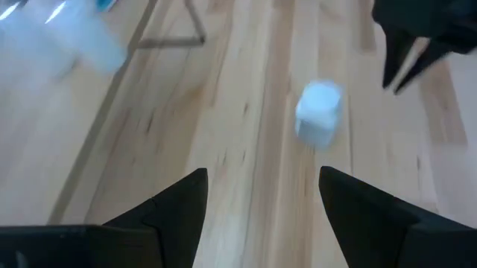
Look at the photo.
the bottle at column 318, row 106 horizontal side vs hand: right
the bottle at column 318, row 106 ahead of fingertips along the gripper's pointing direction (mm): 152
